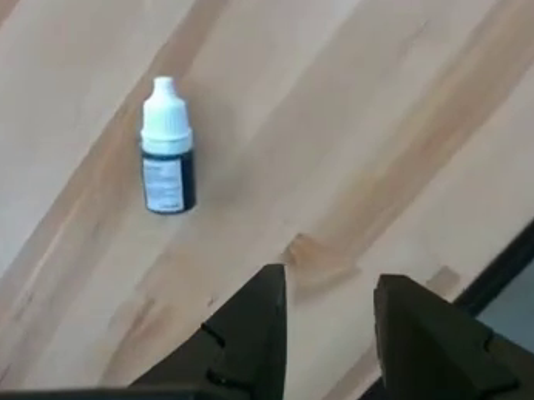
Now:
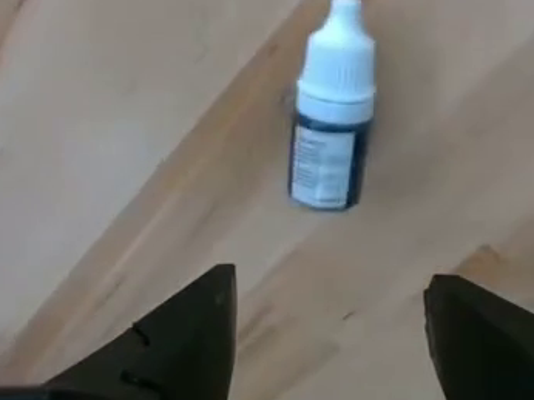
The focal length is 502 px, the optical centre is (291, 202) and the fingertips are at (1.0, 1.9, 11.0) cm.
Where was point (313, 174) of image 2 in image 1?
[158, 189]
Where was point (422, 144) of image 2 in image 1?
[239, 161]
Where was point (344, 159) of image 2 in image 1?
[177, 177]
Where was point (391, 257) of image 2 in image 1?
[233, 248]
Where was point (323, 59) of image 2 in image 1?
[154, 116]
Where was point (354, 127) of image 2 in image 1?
[180, 155]
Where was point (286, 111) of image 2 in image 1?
[138, 151]
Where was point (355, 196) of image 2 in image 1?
[192, 201]
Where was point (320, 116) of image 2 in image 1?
[158, 151]
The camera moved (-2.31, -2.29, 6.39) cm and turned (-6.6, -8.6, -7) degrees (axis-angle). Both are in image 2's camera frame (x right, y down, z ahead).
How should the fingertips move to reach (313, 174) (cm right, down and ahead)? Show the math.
Same point in image 1: (158, 189)
Lens distortion: small
With the camera's turn undone = (158, 189) rotated by (6.6, 8.6, 7) degrees = (241, 121)
Shift in x = 241 - 313 = -72 px
Pixels from centre = 241 - 291 = -50 px
Depth = (focal length · move right - pixels from centre · move ahead) / shift = (502 · (-2.31) - (-50) · 6.39) / (-72) = (-1159.62 - (-319.5)) / (-72) = -840.12 / (-72) = 11.7 cm
Right of the camera = (x - centre x) · depth / focal length = (313 - 291) · 11.7 / 502 = 0.5 cm
Down from the camera = (y - centre y) · depth / focal length = (174 - 202) · 11.7 / 502 = -0.7 cm
From the fingertips = (right, down, depth) - fingertips = (0.5, -0.7, 11.7) - (1.0, 1.9, 11.0) = (-0.5, -2.6, 0.7) cm
Between the fingers? no
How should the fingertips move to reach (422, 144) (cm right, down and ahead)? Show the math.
Same point in image 1: (239, 161)
Lens distortion: small
With the camera's turn undone = (239, 161) rotated by (6.6, 8.6, 7) degrees = (323, 101)
Shift in x = 323 - 422 = -99 px
Pixels from centre = 323 - 291 = 32 px
Depth = (focal length · move right - pixels from centre · move ahead) / shift = (502 · (-2.31) - 32 · 6.39) / (-99) = (-1159.62 - 204.48) / (-99) = -1364.1 / (-99) = 13.8 cm
Right of the camera = (x - centre x) · depth / focal length = (422 - 291) · 13.8 / 502 = 3.6 cm
Down from the camera = (y - centre y) · depth / focal length = (144 - 202) · 13.8 / 502 = -1.6 cm
From the fingertips = (right, down, depth) - fingertips = (3.6, -1.6, 13.8) - (1.0, 1.9, 11.0) = (2.6, -3.5, 2.8) cm
Between the fingers? no
